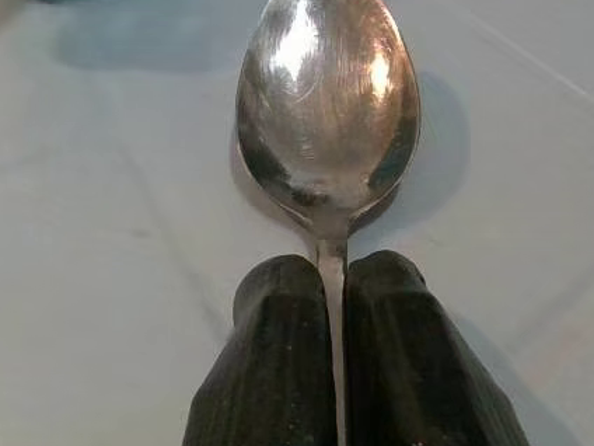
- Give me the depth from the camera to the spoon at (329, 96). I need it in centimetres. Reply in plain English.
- Roughly 12.6 cm from the viewpoint.
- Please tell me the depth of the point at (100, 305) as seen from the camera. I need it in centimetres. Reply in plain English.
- Close to 11.2 cm.
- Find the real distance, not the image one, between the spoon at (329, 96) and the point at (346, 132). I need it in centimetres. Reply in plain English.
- Roughly 0.9 cm.
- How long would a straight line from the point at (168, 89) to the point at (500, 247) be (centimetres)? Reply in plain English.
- The distance is about 9.5 cm.
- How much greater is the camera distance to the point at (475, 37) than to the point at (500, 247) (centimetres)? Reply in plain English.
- The point at (475, 37) sits 5.3 cm further back.
